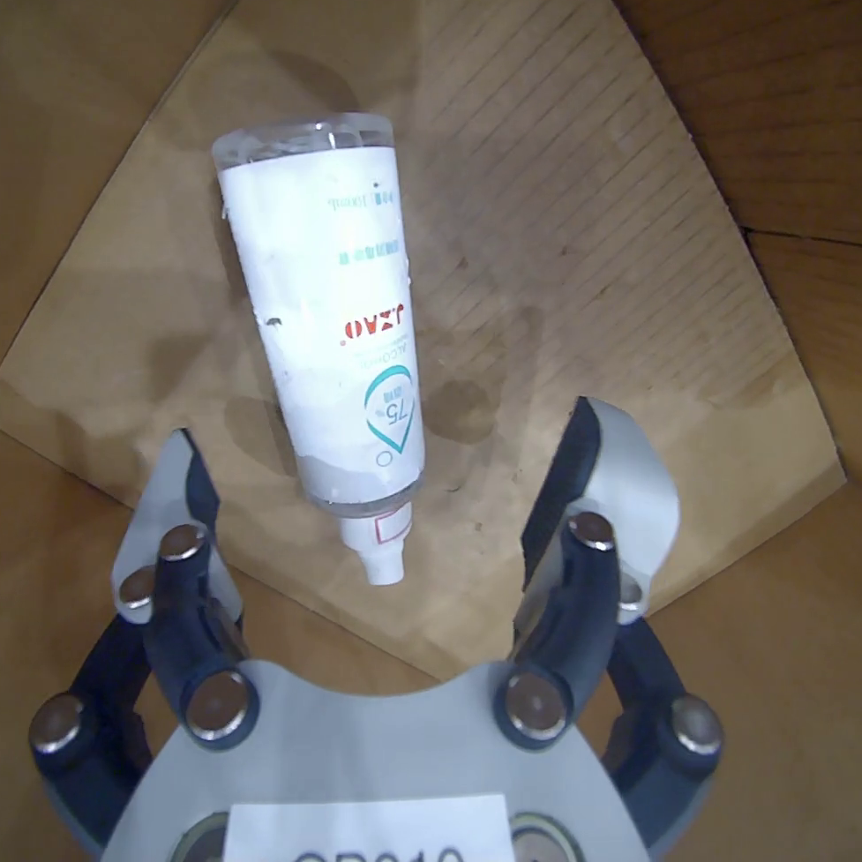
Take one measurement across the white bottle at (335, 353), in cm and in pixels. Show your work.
Physical size ≈ 4.0 cm
Edge pixels: (269, 364), (414, 341)
Apparent size = √((414 − 269)² + (364 − 341)²) = 147 px
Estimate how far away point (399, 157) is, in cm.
12.4
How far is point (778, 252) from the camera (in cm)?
13.9
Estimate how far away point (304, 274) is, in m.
0.100
